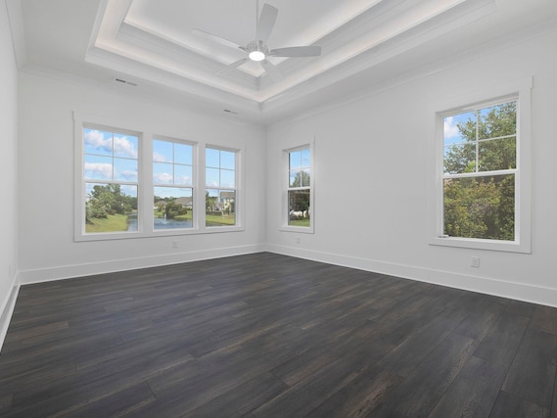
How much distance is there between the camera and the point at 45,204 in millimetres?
3830

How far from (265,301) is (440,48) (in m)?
3.53

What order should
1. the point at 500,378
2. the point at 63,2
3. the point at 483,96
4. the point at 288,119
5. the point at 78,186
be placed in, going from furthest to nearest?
the point at 288,119 > the point at 78,186 > the point at 483,96 > the point at 63,2 > the point at 500,378

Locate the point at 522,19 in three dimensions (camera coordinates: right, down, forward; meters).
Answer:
(2.46, -1.91, 2.76)

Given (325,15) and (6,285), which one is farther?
(325,15)

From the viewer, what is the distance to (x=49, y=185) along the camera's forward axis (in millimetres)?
3862

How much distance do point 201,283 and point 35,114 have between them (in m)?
3.14

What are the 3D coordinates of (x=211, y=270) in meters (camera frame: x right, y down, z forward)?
(-1.03, 0.97, 4.39)

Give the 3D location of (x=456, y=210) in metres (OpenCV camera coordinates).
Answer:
(2.31, 0.03, 3.56)

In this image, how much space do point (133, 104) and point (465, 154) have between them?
4914 millimetres

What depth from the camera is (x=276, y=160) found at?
20.0 ft

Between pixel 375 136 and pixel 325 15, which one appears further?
pixel 375 136

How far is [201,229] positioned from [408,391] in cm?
445

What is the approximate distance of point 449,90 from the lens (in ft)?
11.5

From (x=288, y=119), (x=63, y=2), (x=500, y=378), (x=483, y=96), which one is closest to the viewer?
(x=500, y=378)

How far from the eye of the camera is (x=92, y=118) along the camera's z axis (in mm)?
4160

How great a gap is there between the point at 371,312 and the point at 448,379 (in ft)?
3.36

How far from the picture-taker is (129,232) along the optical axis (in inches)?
178

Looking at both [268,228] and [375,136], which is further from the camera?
[268,228]

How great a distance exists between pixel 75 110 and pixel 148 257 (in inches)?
95.3

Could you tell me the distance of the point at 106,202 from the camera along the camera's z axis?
443cm

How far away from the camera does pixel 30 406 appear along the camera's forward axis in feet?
4.61

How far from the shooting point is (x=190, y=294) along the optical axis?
321 centimetres
